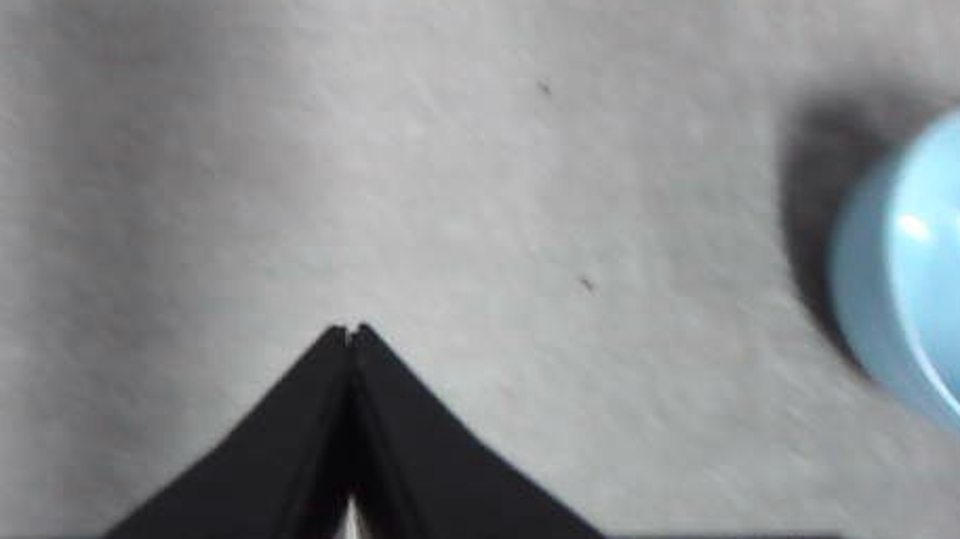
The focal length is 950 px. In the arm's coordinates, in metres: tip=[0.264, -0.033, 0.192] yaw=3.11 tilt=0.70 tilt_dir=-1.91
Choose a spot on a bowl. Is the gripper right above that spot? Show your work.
Bowl: pixel (933, 268)
Spot straight below the gripper: (204, 437)
Offset right in the image ≈ 0.278 m
Offset up in the image ≈ 0.065 m
Image right, in the arm's axes = (cos(yaw), sin(yaw)) = (cos(3.11), sin(3.11)) = (-1.000, 0.032)
Image up, in the arm's axes = (-sin(yaw), cos(yaw)) = (-0.032, -1.000)
Move = offset right · image right + offset up · image up = 0.278 · (-1.000, 0.032) + 0.065 · (-0.032, -1.000) = (-0.280, -0.056) m
New position = tip + move = (0.264, -0.033) + (-0.280, -0.056) = (-0.016, -0.089) m
Length of the move = √((-0.280)² + (-0.056)²) = 0.286 m
Lined up (within 0.02 m)? 0.286 ≥ 0.02, so no
